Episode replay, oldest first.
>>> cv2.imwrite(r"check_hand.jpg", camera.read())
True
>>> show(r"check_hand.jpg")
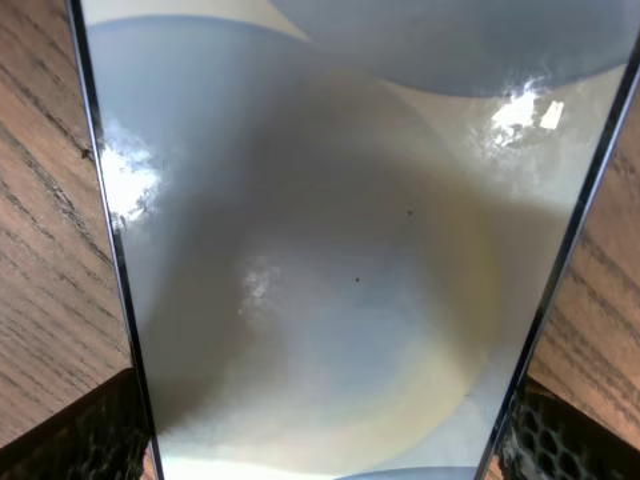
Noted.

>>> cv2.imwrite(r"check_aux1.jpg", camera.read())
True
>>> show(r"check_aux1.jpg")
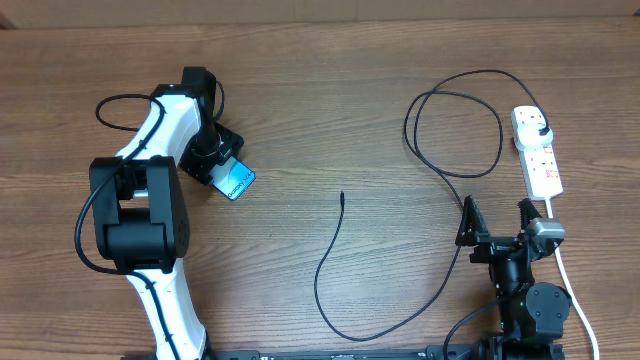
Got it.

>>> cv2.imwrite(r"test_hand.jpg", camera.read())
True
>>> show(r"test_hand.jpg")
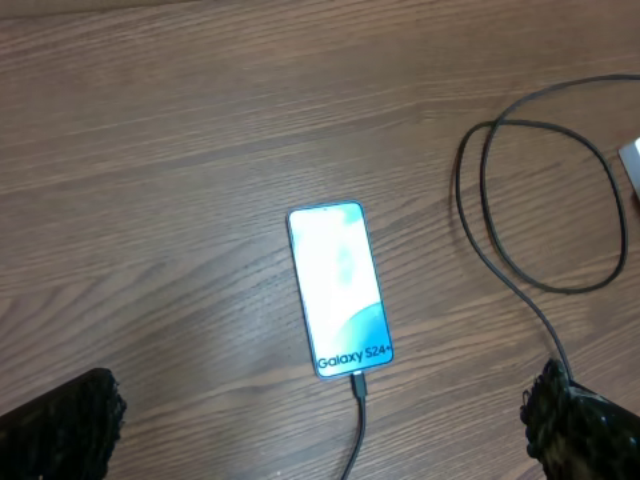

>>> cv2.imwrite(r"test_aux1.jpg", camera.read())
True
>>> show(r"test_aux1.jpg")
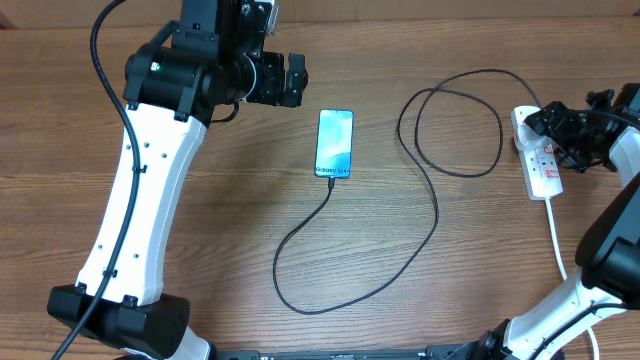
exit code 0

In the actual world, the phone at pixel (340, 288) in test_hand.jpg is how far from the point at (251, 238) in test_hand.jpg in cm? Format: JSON {"result_cm": 9.6}
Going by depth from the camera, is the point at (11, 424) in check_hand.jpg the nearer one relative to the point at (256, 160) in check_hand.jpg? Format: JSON {"result": false}
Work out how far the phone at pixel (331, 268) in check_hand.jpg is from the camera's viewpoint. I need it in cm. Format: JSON {"result_cm": 7.8}
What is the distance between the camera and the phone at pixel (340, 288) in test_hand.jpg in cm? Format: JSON {"result_cm": 40.6}
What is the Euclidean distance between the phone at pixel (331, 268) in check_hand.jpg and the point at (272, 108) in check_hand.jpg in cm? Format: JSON {"result_cm": 2.9}
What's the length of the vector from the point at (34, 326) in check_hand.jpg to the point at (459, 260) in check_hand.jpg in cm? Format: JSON {"result_cm": 8.8}
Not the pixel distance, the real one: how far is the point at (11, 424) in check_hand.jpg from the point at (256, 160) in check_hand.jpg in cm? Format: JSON {"result_cm": 9.6}
